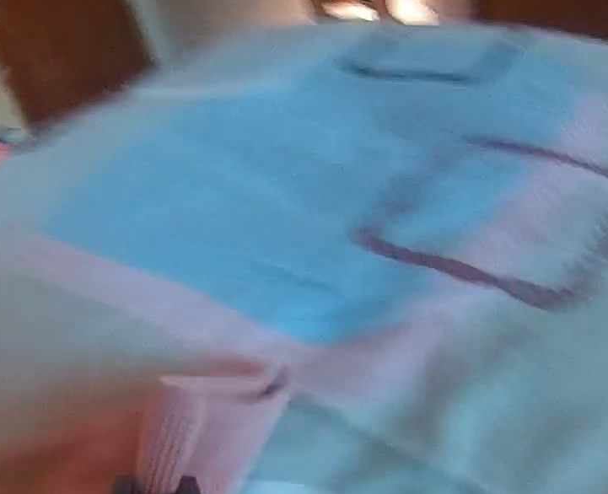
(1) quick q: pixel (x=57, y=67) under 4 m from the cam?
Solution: Yes
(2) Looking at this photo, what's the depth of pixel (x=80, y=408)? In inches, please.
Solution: Approx. 9.4 in
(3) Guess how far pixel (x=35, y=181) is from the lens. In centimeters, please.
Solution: Approx. 45.8 cm
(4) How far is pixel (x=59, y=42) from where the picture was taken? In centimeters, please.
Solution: Approx. 279.8 cm
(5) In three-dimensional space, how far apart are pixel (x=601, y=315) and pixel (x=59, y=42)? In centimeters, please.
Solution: Approx. 304.7 cm
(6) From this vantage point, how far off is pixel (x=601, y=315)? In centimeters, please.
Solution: Approx. 23.2 cm
